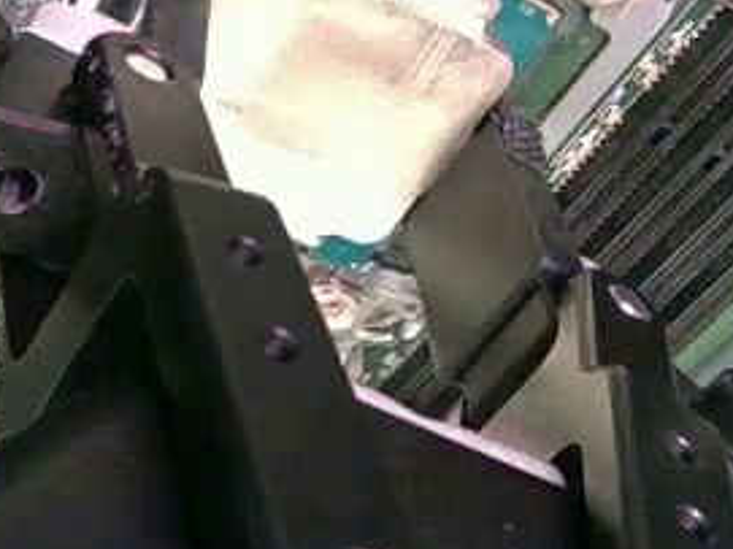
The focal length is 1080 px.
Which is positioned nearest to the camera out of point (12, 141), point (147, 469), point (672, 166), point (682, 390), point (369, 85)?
point (147, 469)

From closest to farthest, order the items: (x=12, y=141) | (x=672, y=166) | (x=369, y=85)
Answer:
(x=12, y=141) → (x=369, y=85) → (x=672, y=166)

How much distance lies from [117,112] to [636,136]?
0.302 feet

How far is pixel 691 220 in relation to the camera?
177mm

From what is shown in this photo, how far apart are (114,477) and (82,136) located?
43mm

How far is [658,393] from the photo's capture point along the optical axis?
0.354ft

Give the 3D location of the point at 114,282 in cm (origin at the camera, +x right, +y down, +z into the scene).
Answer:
(-2.1, 0.1, 9.0)

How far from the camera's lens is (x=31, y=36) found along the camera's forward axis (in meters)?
0.113

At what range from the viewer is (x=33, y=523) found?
0.065 metres

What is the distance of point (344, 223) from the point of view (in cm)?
16.1

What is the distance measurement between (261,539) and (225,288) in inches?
0.86

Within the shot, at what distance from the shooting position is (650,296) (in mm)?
187

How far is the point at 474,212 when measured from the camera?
145 mm

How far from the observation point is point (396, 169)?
15.4 cm

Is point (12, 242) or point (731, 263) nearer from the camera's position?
point (12, 242)

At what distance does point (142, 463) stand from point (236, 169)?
85 millimetres

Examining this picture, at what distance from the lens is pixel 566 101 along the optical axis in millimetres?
159

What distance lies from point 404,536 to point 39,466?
2.4 centimetres

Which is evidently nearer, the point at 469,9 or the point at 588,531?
the point at 588,531

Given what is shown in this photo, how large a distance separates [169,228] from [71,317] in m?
0.018

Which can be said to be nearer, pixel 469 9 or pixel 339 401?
pixel 339 401

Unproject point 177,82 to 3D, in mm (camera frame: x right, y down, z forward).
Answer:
(-20, -20, 110)

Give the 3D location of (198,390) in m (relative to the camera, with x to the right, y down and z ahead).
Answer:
(-0.012, 0.008, 0.074)
